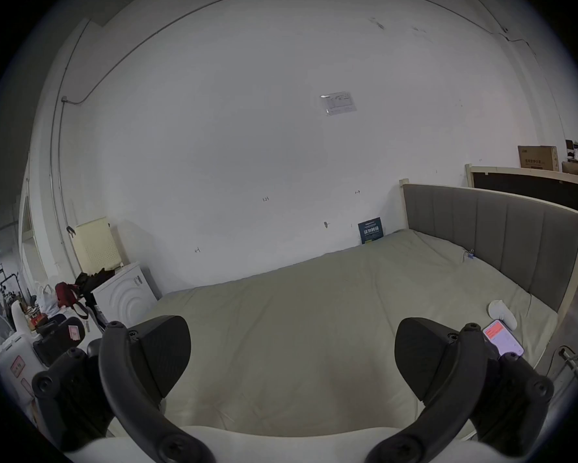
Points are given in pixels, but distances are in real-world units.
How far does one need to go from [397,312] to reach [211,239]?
1247 millimetres

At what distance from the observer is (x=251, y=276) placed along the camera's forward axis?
125.7cm

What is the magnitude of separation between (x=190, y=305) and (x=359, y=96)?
5.994 feet

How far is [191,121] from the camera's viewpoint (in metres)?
1.09

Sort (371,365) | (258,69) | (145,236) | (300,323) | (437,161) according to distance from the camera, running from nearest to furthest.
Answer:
(371,365), (300,323), (258,69), (437,161), (145,236)

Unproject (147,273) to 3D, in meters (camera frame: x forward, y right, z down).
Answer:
(1.412, -1.359, 0.399)

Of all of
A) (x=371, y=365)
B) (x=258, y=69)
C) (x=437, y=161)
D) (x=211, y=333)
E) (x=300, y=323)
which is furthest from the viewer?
(x=437, y=161)

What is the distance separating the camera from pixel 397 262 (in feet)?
2.64

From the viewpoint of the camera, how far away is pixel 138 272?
1222 millimetres

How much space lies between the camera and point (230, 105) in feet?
3.50

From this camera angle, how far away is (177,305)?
106.9cm

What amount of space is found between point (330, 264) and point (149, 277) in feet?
5.45

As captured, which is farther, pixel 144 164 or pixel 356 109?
pixel 144 164

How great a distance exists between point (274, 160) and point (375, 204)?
2.524ft

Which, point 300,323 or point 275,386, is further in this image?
point 300,323

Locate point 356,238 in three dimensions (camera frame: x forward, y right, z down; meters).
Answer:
(1.270, 0.485, 0.049)

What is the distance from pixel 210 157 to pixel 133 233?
1.06m

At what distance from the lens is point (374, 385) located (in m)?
0.33

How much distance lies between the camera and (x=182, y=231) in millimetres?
1299

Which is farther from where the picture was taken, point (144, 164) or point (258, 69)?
point (144, 164)

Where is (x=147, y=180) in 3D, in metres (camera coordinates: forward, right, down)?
(1.205, -1.181, -0.422)

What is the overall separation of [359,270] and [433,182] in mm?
1020

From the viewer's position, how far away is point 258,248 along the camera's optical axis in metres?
1.31
